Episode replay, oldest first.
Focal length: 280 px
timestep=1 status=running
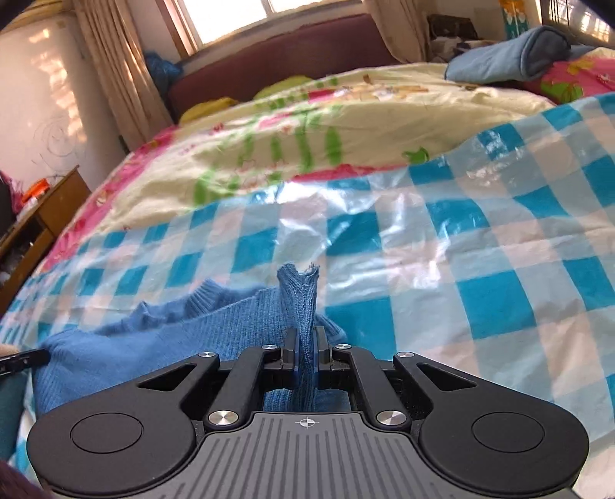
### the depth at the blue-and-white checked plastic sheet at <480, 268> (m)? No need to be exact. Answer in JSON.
{"value_m": 0.21}

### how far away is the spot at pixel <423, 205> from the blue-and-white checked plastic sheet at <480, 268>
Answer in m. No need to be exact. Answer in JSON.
{"value_m": 0.11}

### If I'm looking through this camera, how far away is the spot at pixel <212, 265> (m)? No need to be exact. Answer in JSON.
{"value_m": 0.33}

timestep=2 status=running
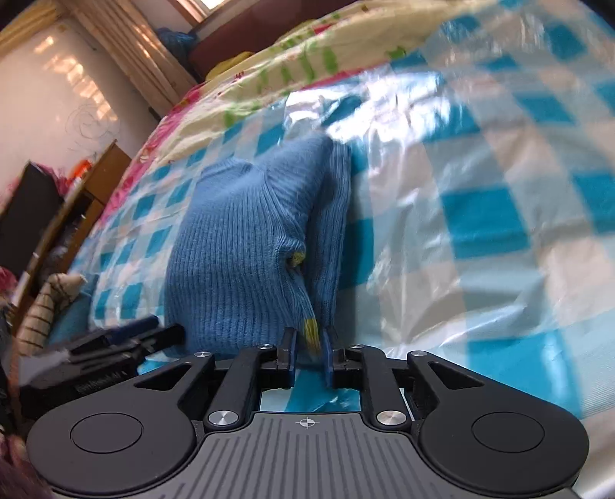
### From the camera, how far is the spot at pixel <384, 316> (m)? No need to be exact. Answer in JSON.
{"value_m": 0.18}

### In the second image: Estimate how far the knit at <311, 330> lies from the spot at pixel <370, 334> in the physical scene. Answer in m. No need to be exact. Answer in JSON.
{"value_m": 0.04}

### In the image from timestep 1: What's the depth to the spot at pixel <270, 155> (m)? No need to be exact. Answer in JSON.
{"value_m": 0.48}

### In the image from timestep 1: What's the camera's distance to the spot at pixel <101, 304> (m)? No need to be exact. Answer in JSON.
{"value_m": 0.36}

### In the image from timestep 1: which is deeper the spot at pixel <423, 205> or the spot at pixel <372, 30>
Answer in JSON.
{"value": "spot at pixel <372, 30>"}

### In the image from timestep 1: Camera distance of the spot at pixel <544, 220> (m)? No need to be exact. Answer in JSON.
{"value_m": 0.22}

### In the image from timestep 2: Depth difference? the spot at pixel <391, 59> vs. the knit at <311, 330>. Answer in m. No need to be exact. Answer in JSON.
{"value_m": 0.21}

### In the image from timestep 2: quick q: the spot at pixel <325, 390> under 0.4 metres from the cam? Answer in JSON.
{"value": true}

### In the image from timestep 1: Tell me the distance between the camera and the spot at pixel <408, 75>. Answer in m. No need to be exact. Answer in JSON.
{"value_m": 0.70}

